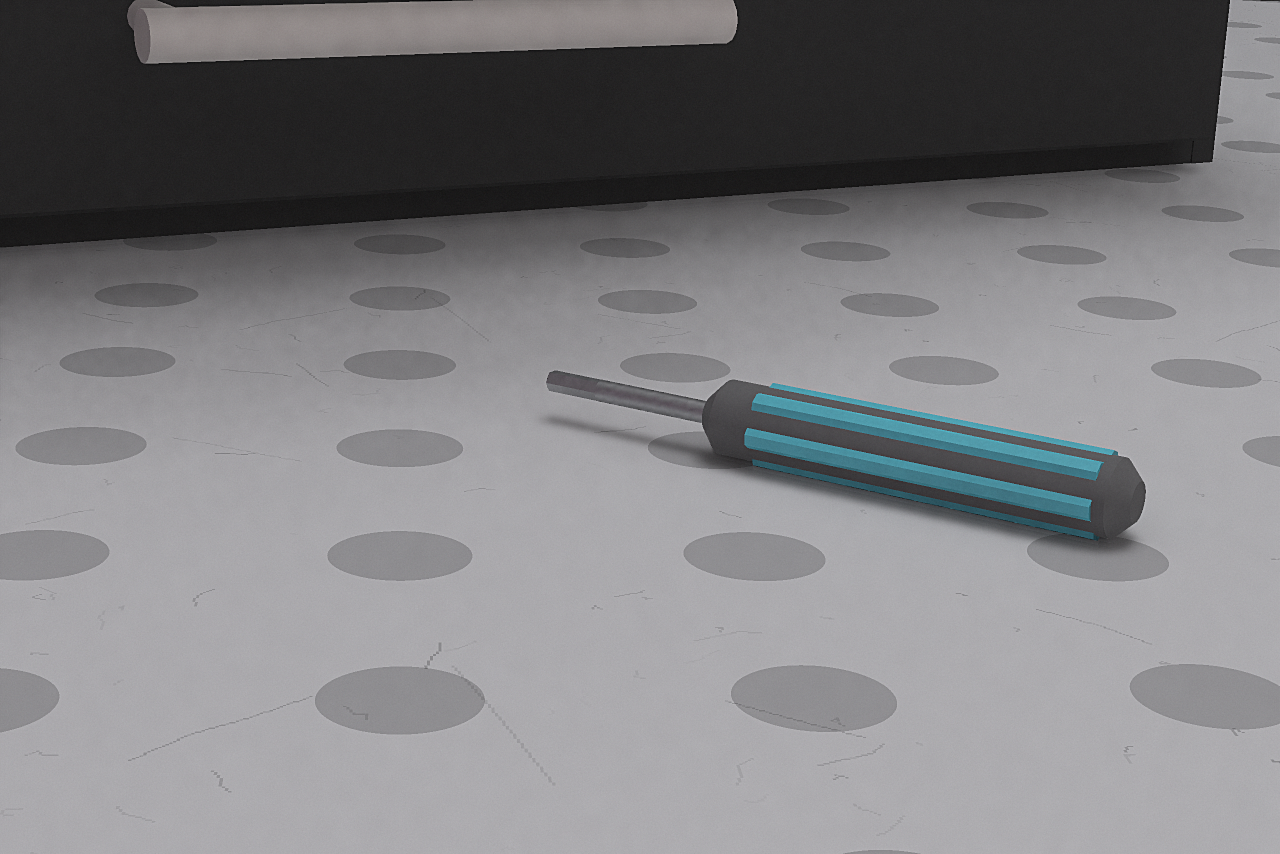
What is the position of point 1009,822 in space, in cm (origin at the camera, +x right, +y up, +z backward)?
(4.1, -4.4, -25.7)

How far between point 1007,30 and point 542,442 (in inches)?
10.58

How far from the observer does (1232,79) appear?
2.736ft

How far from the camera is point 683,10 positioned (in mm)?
518

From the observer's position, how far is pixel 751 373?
0.431m

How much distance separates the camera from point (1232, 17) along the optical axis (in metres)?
1.023

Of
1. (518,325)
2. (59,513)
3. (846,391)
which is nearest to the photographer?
(59,513)

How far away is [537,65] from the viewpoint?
1.783ft

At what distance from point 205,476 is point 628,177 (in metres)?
0.223

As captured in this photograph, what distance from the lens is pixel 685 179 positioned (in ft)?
1.920

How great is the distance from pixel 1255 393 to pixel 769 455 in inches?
4.38

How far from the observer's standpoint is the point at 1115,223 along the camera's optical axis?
1.896 ft

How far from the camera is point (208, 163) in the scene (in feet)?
1.677

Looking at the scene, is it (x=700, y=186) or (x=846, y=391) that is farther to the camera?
(x=700, y=186)

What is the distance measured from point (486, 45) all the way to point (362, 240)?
0.057 m

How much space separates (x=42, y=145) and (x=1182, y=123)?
0.315 metres

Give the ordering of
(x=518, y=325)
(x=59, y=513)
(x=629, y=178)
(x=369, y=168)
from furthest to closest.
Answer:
(x=629, y=178) → (x=369, y=168) → (x=518, y=325) → (x=59, y=513)

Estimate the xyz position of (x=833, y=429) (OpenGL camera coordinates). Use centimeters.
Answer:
(3.0, 0.0, -36.4)

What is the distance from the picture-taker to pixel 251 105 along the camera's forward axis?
51.2 cm

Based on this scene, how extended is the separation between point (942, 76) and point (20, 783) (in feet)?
1.294

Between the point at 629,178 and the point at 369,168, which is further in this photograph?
the point at 629,178

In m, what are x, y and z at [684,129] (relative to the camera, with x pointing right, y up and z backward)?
(0.011, 0.072, -0.567)
